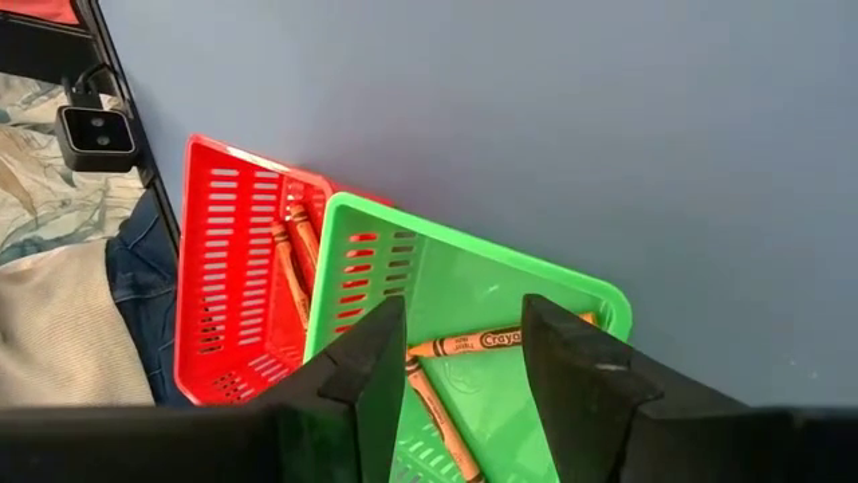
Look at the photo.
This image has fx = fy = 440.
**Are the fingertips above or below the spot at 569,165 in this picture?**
below

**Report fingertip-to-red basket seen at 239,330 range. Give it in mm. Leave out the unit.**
221

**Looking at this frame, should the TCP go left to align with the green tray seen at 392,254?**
yes

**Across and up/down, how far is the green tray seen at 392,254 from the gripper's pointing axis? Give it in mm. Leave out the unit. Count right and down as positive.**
[-27, 21]

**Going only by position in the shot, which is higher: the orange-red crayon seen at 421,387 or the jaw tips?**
the jaw tips

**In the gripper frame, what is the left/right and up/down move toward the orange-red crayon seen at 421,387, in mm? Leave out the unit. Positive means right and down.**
[-13, 85]

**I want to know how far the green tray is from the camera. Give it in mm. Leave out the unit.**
200

